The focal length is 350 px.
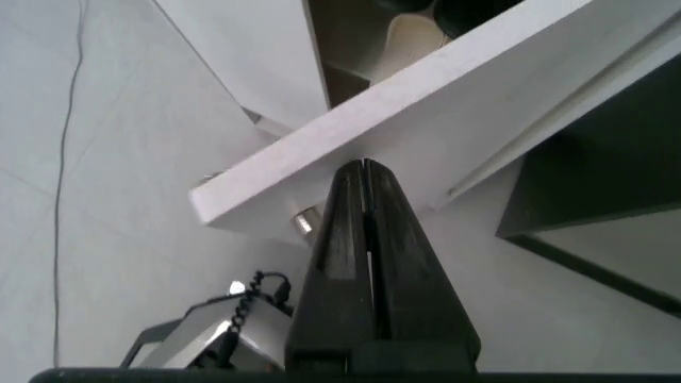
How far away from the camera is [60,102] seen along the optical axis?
3.541 feet

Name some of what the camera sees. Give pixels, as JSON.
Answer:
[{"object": "door panel", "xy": [426, 117]}]

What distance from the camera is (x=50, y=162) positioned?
105.9cm

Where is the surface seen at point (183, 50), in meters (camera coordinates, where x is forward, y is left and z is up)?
(1.043, 0.469, 0.423)

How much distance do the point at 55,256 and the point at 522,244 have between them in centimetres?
128.6

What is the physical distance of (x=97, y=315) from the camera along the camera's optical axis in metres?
0.97

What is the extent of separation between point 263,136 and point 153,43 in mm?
480

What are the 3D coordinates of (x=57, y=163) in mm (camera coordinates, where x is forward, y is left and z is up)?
(1055, 860, 84)

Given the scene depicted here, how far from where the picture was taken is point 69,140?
105.7cm

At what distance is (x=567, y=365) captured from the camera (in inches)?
30.63

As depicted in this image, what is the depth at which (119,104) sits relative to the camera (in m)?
1.04

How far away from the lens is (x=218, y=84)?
1.01 metres

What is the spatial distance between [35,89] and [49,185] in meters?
0.32

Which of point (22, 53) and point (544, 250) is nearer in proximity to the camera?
point (544, 250)

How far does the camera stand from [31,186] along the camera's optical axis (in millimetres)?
1058

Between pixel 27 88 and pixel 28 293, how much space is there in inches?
25.20
